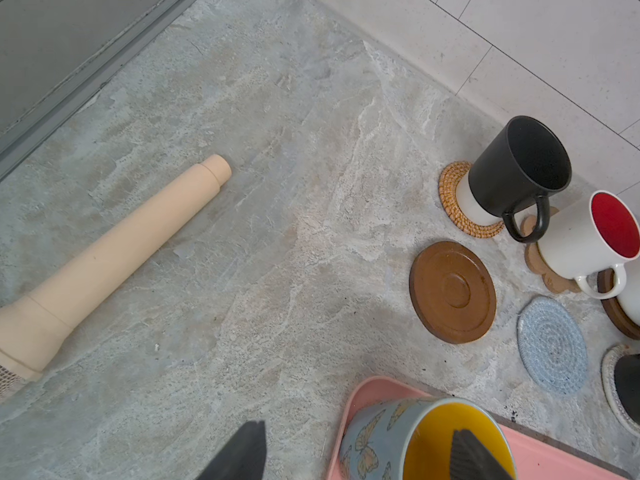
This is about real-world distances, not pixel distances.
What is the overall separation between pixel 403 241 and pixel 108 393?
0.298 metres

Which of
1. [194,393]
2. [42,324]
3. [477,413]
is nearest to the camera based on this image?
[477,413]

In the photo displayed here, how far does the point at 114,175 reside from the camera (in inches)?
13.04

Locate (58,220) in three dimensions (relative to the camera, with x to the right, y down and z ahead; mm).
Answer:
(-214, -15, 306)

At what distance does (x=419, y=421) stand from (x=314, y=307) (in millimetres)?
153

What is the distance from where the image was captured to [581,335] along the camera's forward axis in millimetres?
393

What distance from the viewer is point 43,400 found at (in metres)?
0.260

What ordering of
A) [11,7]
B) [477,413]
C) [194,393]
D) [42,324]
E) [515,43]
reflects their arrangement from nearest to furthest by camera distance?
1. [477,413]
2. [42,324]
3. [194,393]
4. [11,7]
5. [515,43]

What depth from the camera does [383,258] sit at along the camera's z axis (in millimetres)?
370

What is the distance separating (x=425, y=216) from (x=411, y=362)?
16.5 centimetres

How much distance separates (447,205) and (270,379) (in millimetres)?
282

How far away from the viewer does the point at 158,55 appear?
39.1 cm

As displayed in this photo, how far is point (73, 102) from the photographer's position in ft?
1.185

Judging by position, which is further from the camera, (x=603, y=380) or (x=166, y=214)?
(x=603, y=380)

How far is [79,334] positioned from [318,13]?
46.3 cm

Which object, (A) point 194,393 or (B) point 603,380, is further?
(B) point 603,380

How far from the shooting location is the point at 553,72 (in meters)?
0.453

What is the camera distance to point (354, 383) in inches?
12.31

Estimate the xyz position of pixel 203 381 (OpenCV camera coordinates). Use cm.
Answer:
(-9.3, 10.8, 28.6)

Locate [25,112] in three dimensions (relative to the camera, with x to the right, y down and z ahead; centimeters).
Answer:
(-29.6, -12.2, 38.3)

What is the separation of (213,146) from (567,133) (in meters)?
0.534

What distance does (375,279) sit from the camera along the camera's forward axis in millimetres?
357
